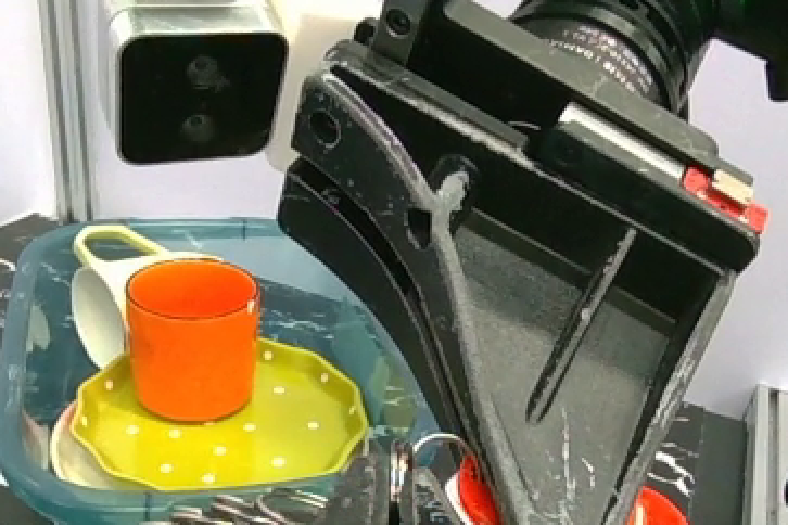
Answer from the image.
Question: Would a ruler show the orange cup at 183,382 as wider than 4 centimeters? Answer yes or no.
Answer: yes

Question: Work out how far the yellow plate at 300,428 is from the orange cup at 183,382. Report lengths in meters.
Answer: 0.086 meters

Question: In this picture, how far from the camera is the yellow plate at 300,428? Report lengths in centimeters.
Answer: 59.0 centimeters

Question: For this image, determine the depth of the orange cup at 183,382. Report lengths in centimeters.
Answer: 55.7 centimeters

